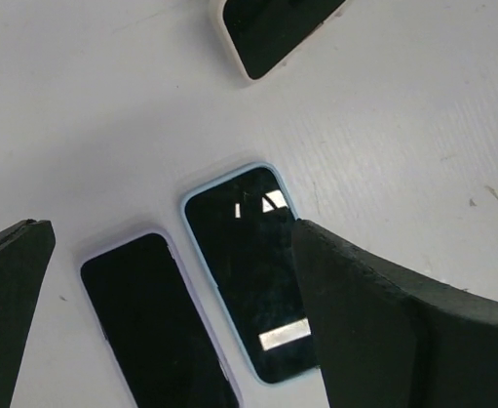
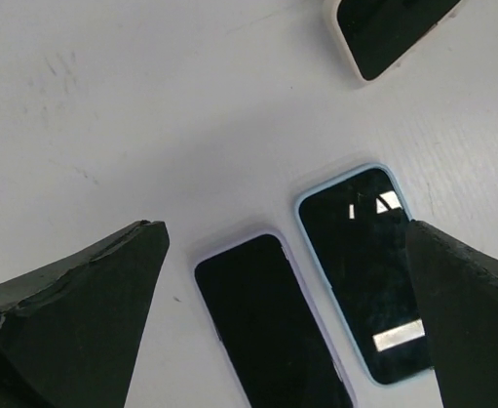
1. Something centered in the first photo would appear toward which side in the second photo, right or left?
Right
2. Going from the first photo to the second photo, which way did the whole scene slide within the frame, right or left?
Right
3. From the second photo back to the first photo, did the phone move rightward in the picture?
No
